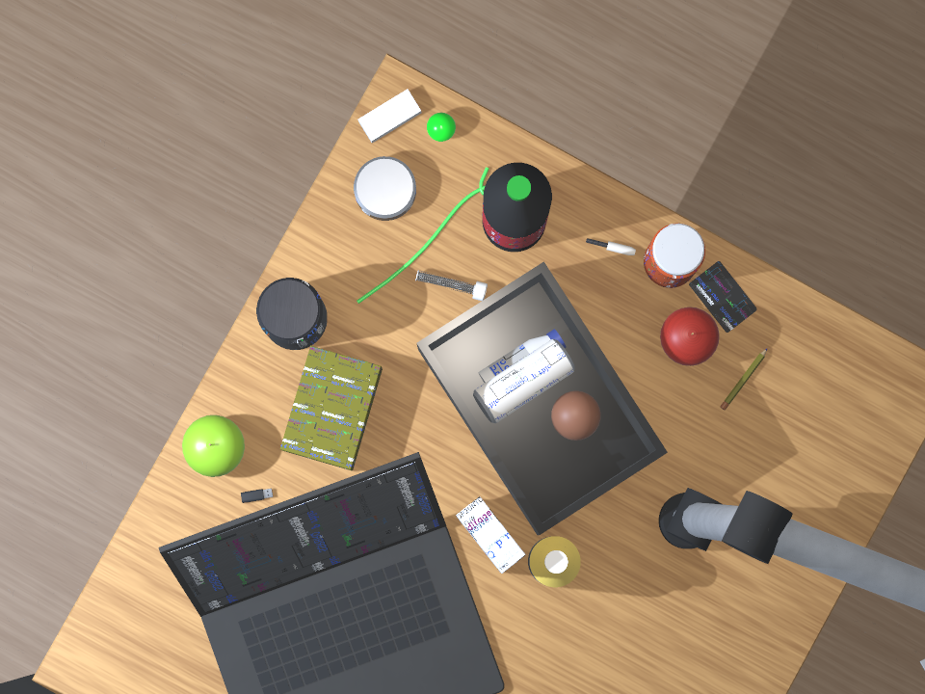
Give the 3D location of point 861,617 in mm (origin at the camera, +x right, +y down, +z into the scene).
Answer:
(665, 450, 4147)

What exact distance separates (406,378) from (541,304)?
212 millimetres

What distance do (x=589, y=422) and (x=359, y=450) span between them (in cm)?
31.8

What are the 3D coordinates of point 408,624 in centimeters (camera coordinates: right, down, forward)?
(-7.3, 37.4, 336.0)

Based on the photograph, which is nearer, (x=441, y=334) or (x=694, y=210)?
(x=441, y=334)

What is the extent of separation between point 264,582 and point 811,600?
0.740 metres

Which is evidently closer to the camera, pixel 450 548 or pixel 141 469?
pixel 450 548

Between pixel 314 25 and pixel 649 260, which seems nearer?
pixel 649 260

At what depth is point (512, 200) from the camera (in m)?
3.130

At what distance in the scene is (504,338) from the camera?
11.158ft

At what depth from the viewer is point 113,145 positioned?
165.86 inches

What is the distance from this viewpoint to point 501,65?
13.855ft

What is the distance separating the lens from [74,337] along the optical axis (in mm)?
4187

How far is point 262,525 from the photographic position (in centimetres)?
320.1

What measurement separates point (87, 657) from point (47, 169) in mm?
1124

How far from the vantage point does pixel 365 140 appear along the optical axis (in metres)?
3.426

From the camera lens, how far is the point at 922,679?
413.8cm
